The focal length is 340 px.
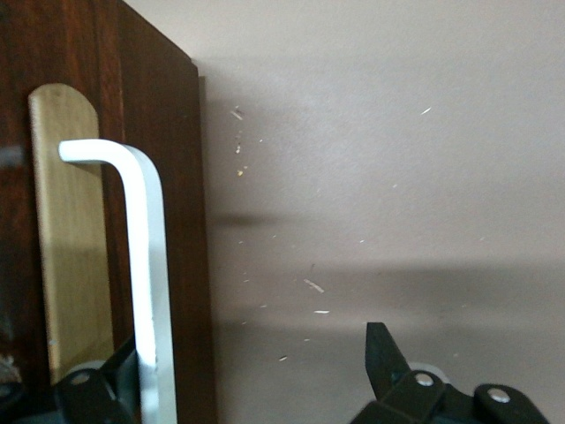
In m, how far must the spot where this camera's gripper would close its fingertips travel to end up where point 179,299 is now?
0.082

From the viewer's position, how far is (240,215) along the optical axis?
269mm

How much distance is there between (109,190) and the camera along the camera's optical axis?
15.1 centimetres

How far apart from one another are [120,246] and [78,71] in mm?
76

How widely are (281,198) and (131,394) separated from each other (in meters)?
0.184

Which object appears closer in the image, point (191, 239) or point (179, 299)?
point (179, 299)

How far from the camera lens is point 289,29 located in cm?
25.3

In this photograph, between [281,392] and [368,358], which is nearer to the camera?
[368,358]

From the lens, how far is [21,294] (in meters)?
0.118

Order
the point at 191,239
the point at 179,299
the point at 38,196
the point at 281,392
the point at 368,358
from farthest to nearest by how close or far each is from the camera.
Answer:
1. the point at 281,392
2. the point at 191,239
3. the point at 179,299
4. the point at 368,358
5. the point at 38,196

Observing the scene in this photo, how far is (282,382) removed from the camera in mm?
271

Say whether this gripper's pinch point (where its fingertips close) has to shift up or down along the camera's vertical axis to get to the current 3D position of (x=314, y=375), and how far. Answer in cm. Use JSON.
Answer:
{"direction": "down", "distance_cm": 6.2}

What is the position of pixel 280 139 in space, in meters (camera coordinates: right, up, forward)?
(-0.004, 0.058, 0.259)

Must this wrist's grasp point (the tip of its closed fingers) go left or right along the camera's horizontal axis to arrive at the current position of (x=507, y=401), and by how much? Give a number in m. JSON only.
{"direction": "right", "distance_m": 0.070}

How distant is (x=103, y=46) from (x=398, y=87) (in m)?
0.184

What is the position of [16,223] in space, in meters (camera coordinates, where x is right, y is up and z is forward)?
(-0.094, -0.003, 0.118)

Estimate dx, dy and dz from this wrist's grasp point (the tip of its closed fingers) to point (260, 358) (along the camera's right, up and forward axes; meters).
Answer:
(-0.009, -0.052, 0.109)

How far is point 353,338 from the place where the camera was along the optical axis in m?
0.257

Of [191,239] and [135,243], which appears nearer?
[135,243]

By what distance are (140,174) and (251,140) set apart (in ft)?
0.487

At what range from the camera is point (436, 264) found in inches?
9.52

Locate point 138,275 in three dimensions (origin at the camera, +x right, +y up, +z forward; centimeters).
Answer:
(-5.3, -2.1, 12.3)

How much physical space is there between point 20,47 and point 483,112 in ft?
0.831

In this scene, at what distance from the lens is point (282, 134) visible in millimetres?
258

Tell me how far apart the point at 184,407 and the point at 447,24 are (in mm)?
308

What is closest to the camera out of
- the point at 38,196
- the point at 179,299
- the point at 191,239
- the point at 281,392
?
the point at 38,196

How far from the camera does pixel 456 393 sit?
0.100 m
